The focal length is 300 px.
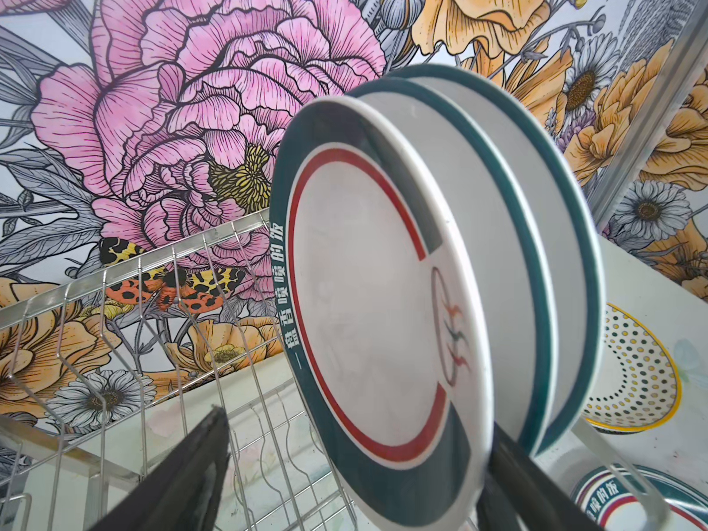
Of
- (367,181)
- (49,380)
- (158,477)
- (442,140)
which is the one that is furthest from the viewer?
(49,380)

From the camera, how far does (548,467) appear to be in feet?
1.309

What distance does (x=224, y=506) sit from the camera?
38.9 cm

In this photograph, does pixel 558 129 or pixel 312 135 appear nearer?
pixel 312 135

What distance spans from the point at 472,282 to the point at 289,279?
16.2cm

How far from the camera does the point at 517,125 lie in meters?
0.091

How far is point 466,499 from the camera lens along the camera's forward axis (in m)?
0.090

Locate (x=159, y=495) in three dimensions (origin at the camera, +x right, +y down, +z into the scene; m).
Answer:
(-0.040, 0.045, 0.063)

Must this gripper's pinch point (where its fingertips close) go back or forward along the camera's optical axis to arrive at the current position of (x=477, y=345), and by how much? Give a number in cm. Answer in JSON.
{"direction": "back", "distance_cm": 2.3}

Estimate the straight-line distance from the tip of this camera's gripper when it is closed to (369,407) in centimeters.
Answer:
6.5

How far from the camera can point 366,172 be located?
118mm

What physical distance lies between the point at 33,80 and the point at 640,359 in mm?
742

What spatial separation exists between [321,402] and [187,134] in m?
0.255

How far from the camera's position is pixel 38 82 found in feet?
0.710

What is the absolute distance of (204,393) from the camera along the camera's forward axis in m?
0.489

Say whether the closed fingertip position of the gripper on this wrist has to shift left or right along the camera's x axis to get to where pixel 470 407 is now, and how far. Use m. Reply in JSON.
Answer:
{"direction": "right", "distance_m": 0.033}

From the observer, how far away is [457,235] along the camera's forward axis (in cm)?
7.4

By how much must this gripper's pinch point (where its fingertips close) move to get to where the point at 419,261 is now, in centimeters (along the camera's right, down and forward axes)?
(2.4, -5.0, 0.3)

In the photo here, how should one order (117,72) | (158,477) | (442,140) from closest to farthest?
1. (158,477)
2. (442,140)
3. (117,72)

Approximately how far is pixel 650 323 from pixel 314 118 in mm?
676

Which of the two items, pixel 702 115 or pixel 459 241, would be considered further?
pixel 702 115

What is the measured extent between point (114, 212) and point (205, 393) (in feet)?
1.031

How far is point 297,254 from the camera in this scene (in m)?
0.201

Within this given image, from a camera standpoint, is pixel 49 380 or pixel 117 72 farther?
pixel 49 380

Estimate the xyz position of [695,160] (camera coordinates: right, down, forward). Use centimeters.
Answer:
(61.3, -17.7, 54.6)

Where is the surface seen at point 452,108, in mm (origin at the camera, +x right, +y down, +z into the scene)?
(30, -46, 92)

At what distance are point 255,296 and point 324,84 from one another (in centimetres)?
27.8
